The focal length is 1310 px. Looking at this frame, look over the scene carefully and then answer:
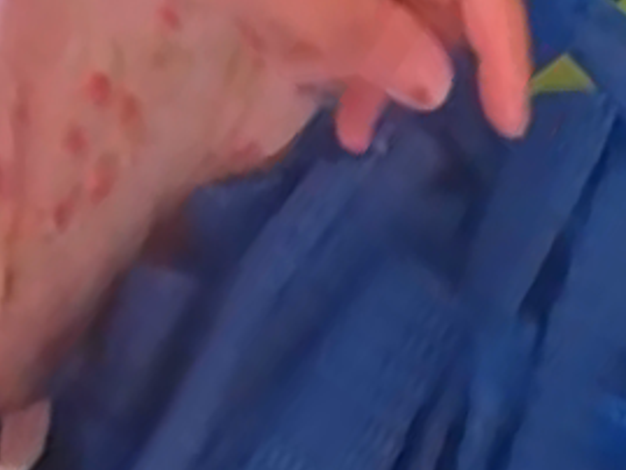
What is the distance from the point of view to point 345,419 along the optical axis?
0.502 m

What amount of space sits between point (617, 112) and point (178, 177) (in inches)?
7.90

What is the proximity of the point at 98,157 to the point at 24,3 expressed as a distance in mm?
62

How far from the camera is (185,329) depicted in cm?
49.1

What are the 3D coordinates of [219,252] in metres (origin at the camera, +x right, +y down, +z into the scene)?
(-0.035, 0.007, 0.513)

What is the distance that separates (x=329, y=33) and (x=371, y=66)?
0.044 feet

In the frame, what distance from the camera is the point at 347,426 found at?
502 mm

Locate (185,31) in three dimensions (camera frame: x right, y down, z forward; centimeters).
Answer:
(-4.6, -7.3, 49.0)

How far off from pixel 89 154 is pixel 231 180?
0.068 metres

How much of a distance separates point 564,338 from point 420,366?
0.236 feet

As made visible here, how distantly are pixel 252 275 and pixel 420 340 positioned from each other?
0.265 feet

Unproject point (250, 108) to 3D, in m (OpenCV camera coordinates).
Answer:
(-0.024, -0.050, 0.534)

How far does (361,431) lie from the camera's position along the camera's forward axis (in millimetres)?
505

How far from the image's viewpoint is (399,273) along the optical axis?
1.819 feet

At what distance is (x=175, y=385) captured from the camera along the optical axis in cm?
47.6

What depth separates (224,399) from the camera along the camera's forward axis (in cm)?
48.0

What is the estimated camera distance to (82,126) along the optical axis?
0.485 m

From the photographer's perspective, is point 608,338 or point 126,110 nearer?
point 126,110

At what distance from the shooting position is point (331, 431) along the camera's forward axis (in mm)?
495
